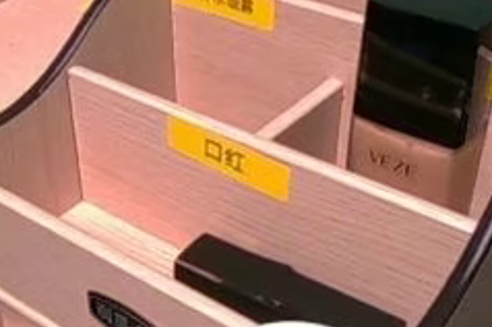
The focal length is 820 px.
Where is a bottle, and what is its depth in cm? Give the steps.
Location: (431, 30)
Opposite edges: (359, 79), (487, 104)
Apparent span = sqrt((487 - 359)^2 + (104 - 79)^2) = 130 px
True span ≈ 4.0 cm
Distance from the camera = focal length * true span / apparent span = 820 * 4.0 / 130 = 25.2 cm
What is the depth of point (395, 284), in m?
0.247
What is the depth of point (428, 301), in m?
0.242
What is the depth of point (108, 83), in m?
0.288
